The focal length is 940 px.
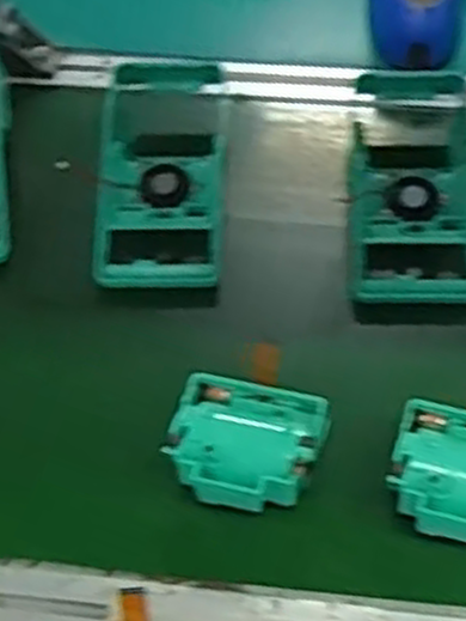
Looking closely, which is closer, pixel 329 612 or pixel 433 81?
pixel 329 612

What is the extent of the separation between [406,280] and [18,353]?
24.4 cm

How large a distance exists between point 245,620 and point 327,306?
263 mm

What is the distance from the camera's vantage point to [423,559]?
49.5cm

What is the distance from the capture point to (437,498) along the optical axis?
458 mm

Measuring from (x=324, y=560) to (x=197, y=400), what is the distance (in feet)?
0.36

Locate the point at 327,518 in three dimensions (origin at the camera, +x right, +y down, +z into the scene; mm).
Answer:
(51, 113, 497)

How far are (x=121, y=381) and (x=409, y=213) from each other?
8.53 inches

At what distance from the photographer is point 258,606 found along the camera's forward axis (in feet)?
1.47

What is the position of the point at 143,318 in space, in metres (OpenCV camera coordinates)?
(-0.058, 0.007, 0.614)

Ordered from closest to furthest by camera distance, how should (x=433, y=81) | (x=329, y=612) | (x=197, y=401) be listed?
(x=329, y=612) < (x=197, y=401) < (x=433, y=81)

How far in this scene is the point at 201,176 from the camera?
654 mm

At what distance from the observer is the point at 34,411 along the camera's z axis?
0.57 meters

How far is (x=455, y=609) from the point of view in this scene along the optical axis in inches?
18.01

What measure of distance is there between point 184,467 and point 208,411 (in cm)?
3.6

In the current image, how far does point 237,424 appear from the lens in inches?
19.43

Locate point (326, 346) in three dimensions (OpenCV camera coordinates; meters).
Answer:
(0.064, 0.025, 0.638)

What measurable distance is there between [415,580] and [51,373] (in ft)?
0.82

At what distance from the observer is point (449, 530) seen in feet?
1.49

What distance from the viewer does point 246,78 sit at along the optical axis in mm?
688

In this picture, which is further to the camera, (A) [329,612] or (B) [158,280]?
(B) [158,280]

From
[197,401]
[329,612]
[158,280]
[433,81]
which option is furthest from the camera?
[433,81]
